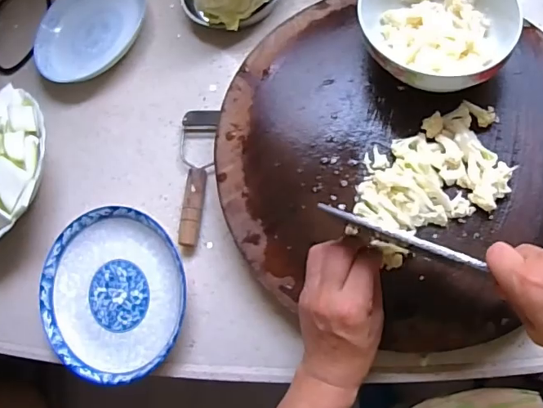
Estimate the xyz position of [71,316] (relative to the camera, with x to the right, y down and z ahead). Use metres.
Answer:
(-0.229, 0.124, 0.524)

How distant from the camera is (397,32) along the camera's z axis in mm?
458

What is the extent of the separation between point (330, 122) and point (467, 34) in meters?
0.158

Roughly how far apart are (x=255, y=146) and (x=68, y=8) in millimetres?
380

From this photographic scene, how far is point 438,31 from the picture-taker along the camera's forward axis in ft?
1.445

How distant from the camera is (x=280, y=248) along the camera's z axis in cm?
46.1

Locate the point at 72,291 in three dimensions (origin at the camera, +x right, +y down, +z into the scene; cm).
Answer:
(-22.8, 9.7, 53.2)

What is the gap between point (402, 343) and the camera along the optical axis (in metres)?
0.417

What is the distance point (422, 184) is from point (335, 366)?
0.175m

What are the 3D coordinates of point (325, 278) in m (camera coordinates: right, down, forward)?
(0.041, 0.057, 0.381)

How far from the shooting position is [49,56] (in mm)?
629

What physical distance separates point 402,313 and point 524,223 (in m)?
0.138

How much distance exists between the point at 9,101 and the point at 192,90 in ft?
0.764

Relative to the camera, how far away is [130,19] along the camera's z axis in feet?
1.984

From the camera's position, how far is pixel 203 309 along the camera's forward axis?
50.9cm

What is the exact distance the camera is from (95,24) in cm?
63.7

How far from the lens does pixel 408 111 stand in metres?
0.461

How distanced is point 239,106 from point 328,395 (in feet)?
0.941
